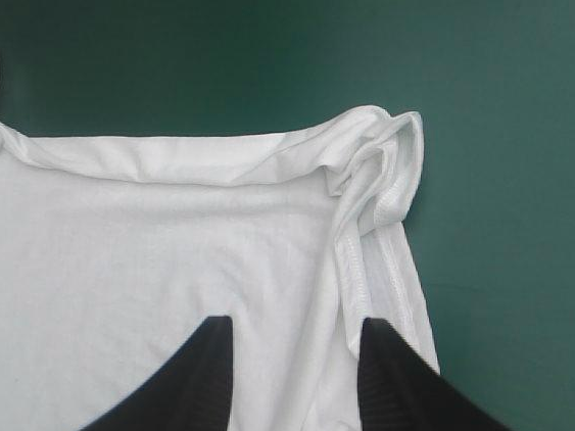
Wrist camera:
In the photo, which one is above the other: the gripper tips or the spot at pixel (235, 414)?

The gripper tips

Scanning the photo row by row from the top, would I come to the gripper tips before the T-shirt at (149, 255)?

No

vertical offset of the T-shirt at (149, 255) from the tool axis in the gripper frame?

0.089 metres down

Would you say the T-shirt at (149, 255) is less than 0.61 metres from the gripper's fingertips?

Yes

